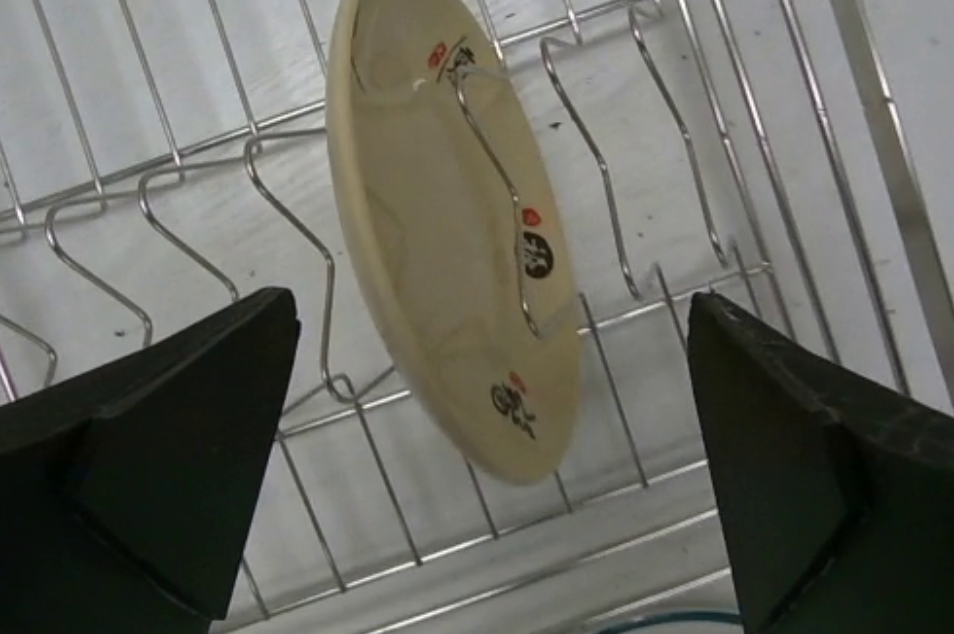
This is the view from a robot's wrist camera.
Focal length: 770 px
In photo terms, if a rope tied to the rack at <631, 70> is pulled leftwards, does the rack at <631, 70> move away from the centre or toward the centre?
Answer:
toward the centre
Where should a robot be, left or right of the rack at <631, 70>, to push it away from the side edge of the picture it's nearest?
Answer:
right
